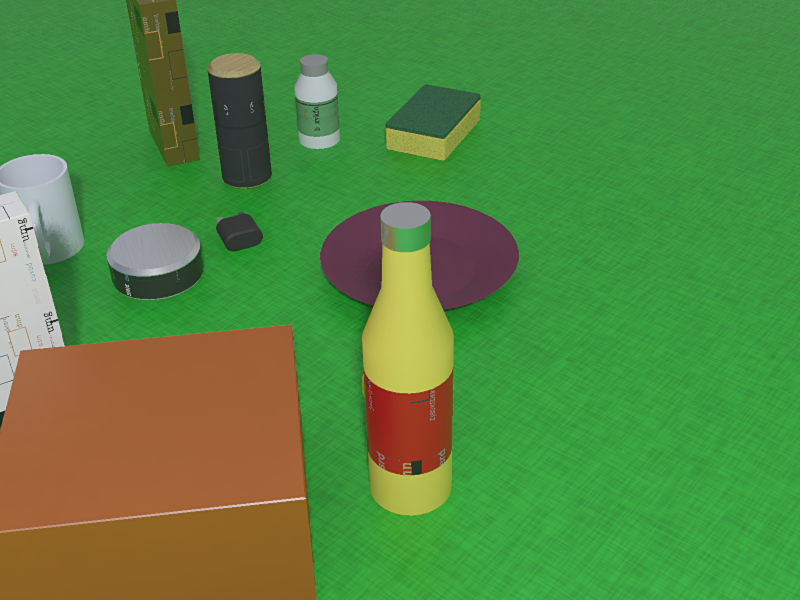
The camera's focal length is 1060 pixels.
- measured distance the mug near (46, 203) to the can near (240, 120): 210 millimetres
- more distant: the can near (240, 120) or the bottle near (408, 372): the can
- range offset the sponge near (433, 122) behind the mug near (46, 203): 184 millimetres
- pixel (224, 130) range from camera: 1078 millimetres
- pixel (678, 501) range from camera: 755 millimetres
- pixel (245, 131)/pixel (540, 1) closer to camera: pixel (245, 131)
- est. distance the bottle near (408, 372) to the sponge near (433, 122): 550 millimetres
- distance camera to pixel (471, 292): 943 millimetres
